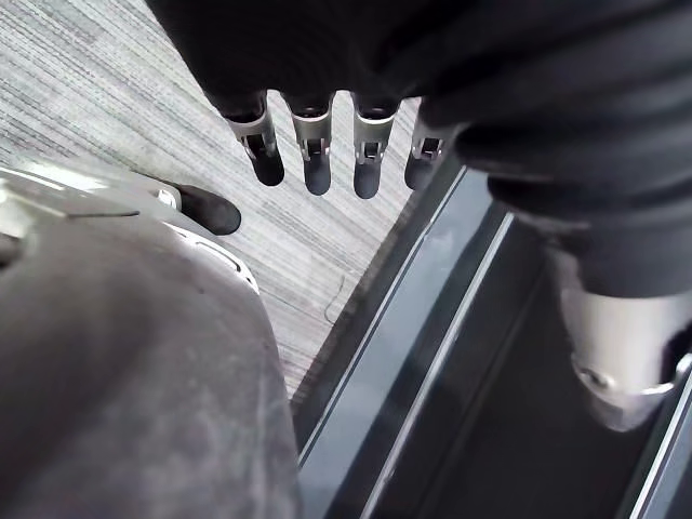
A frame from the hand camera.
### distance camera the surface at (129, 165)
50.4 cm from the camera.

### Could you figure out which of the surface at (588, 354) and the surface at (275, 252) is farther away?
The surface at (275, 252) is the more distant one.

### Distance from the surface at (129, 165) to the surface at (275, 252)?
Straight line: 26.3 cm.

